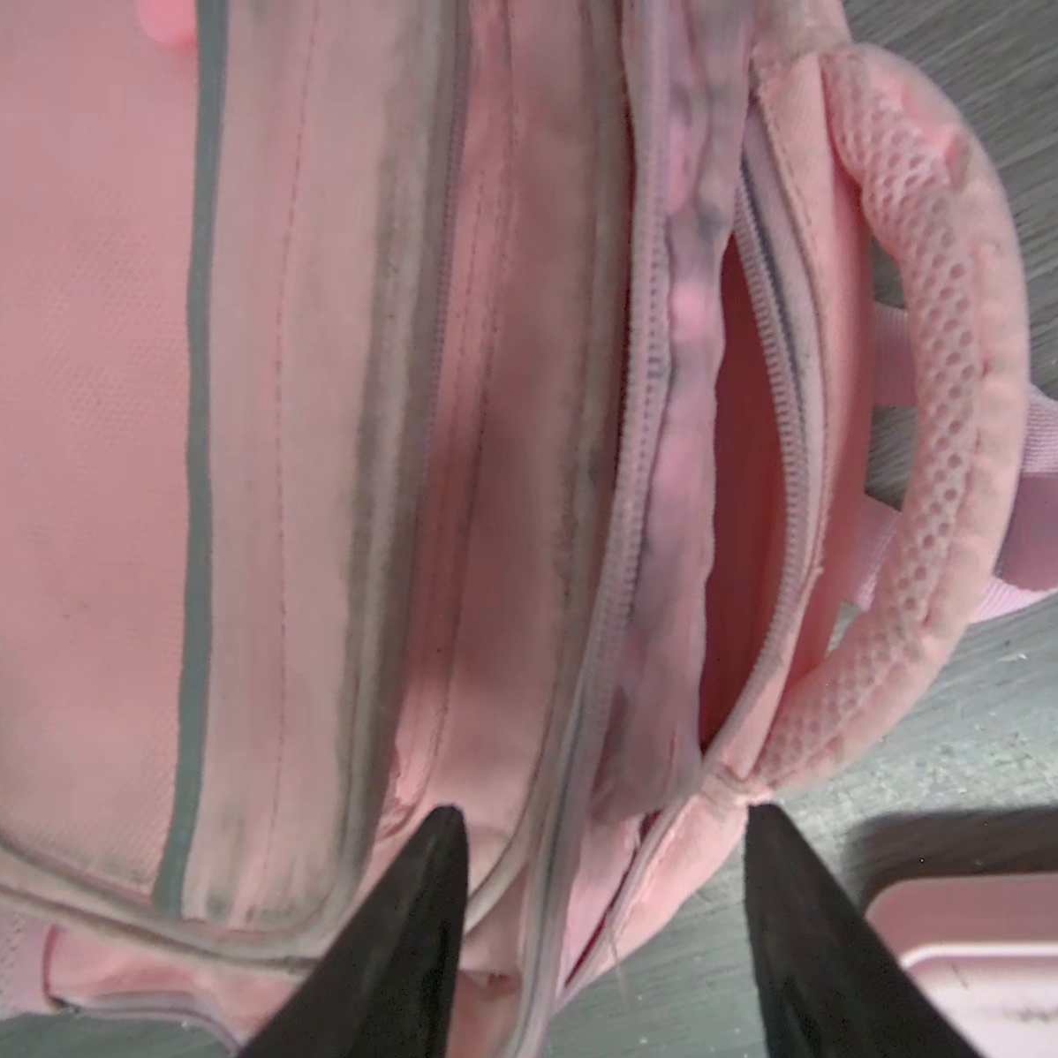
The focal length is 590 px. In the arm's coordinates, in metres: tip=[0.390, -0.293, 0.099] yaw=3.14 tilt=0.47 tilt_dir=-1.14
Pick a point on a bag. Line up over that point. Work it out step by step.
Bag: pixel (316, 366)
Where the gripper would land: (604, 808)
Gap right in the image ~ -0.049 m
Gap up in the image ~ 0.074 m
Image right, in the arm's axes = (cos(yaw), sin(yaw)) = (cos(3.14), sin(3.14)) = (-1.000, 0.002)
Image up, in the arm's axes = (-sin(yaw), cos(yaw)) = (-0.002, -1.000)
Move = gap right * image right + gap up * image up = -0.049 * (-1.000, 0.002) + 0.074 * (-0.002, -1.000) = (0.049, -0.074) m
Goal = tip + move = (0.390, -0.293) + (0.049, -0.074) = (0.439, -0.367) m
Length of the move = sqrt(0.049**2 + (-0.074)**2) = 0.089 m
Lined up before the move (within 0.02 m)? 0.089 >= 0.02, so no
